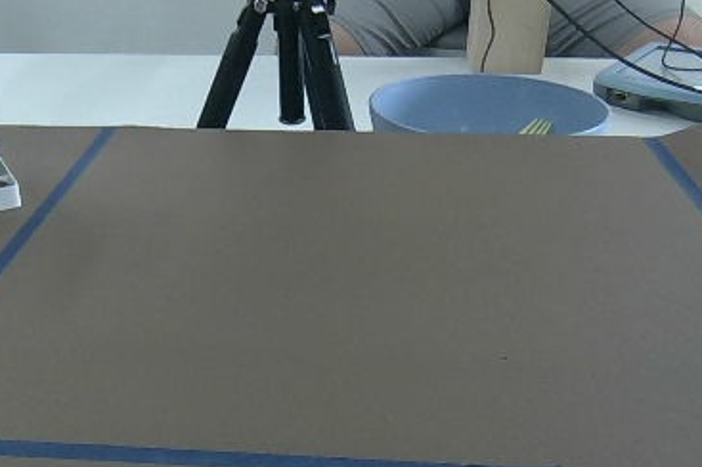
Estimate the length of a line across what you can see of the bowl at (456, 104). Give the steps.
Physical size ~ 19.6 cm
Edge pixels: (370, 104), (605, 104)
Size in the image = 605 - 370 = 235 px
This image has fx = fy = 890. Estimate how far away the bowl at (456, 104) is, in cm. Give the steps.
Depth = focal length * physical size / size in the image = 890 * 19.6 / 235 = 74.2 cm
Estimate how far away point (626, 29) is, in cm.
132.6
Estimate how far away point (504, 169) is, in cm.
59.7
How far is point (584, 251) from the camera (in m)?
0.488
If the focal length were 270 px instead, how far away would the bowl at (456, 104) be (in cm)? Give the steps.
Depth = focal length * physical size / size in the image = 270 * 19.6 / 235 = 22.5 cm
